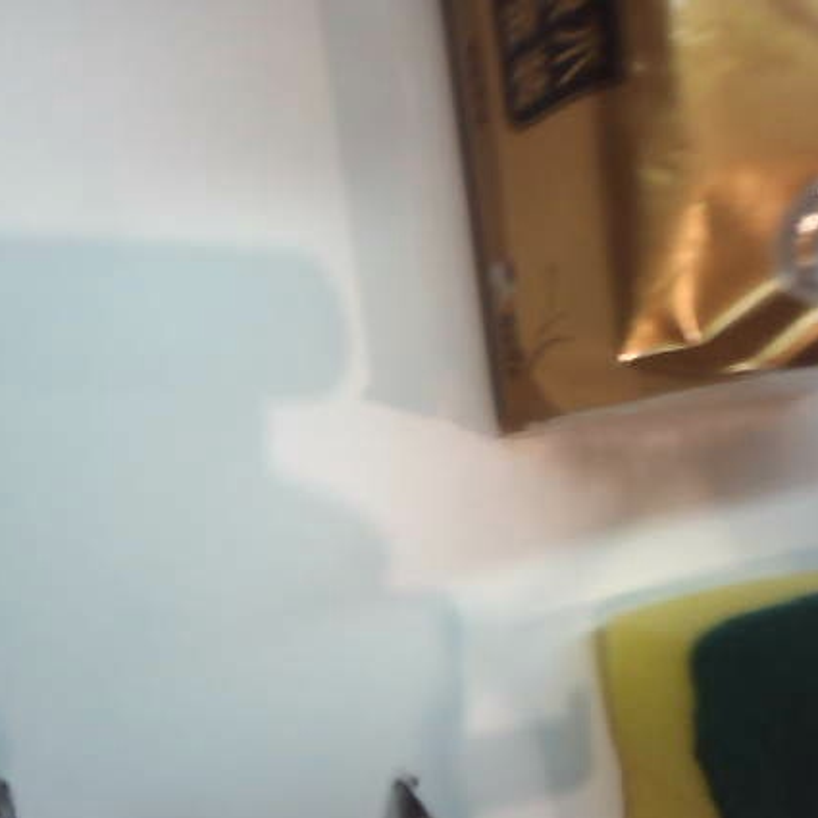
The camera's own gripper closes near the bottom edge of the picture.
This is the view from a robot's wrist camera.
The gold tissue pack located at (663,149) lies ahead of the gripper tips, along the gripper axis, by 8.1 cm.
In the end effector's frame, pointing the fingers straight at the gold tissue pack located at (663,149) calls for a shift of 6.8 cm to the right and 5.6 cm up.
